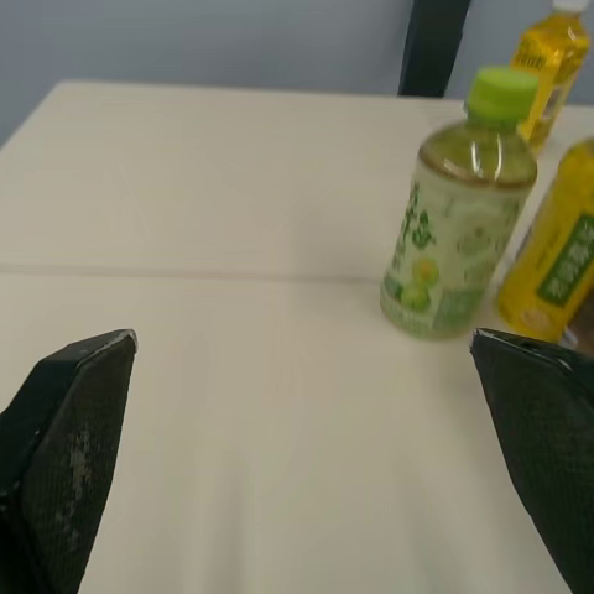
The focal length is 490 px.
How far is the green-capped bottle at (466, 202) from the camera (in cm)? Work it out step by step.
Real span ~ 5.6 cm
Edges: (411, 187), (516, 216)
Apparent span = sqrt((516 - 411)**2 + (216 - 187)**2) = 109 px
Depth = focal length * real span / apparent span = 490 * 5.6 / 109 = 25.2 cm
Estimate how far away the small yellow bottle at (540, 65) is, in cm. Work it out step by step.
Real span ~ 6.3 cm
Edges: (515, 54), (573, 81)
Apparent span = sqrt((573 - 515)**2 + (81 - 54)**2) = 64 px
Depth = focal length * real span / apparent span = 490 * 6.3 / 64 = 48.2 cm
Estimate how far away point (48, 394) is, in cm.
6.9
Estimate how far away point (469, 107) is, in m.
0.24
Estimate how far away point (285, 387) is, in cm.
27.4
